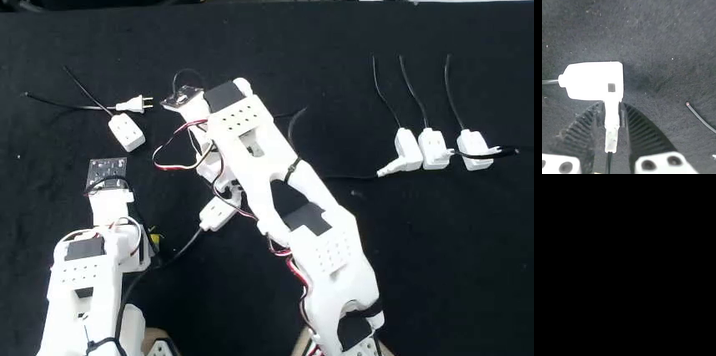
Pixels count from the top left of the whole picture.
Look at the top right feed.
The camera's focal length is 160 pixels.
Pick the farther one: the spot at (663, 10) or the spot at (684, 143). Answer: Farther: the spot at (684, 143)
Tell me the depth offset from the plug at (611, 132) to the spot at (642, 80). Answer: The gap is 25 millimeters.
Can you tell how far the spot at (581, 57) is from the camera? Answer: It's roughly 137 millimeters from the lens.
Where along the depth axis is the spot at (656, 42), counting from the camera? Answer: Depth: 126 millimeters.
Please compute the straight-line distance between the plug at (611, 132) and the spot at (581, 57). Answer: That's roughly 66 millimeters.
Please report the distance between the lens and the spot at (704, 38). Answer: Maybe 123 millimeters.
How far does the camera sit from the spot at (595, 111)? Answer: About 115 millimeters.
